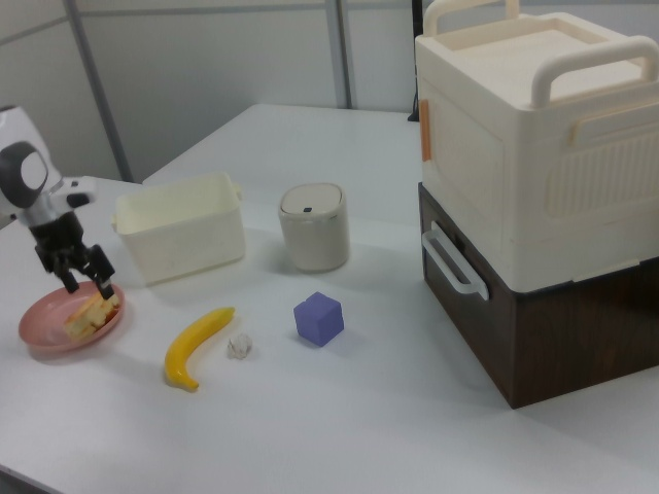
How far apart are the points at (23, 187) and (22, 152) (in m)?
0.053
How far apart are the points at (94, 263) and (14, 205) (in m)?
0.184
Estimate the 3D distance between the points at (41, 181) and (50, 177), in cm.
6.9
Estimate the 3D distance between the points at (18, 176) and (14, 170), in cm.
0.9
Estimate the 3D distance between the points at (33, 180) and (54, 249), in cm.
16.2
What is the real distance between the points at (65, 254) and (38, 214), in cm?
10.1
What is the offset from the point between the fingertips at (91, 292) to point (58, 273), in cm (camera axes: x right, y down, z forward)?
-5.4, -3.5, -1.2
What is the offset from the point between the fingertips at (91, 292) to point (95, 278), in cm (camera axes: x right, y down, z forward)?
3.0, -2.9, -6.0
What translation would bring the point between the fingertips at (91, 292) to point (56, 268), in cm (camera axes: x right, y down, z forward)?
-5.0, -4.5, -2.9
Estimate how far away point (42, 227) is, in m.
1.002
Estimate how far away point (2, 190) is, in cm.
85.3
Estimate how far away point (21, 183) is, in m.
0.869
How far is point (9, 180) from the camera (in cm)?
85.6
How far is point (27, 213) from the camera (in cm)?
97.4
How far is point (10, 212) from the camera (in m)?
0.890
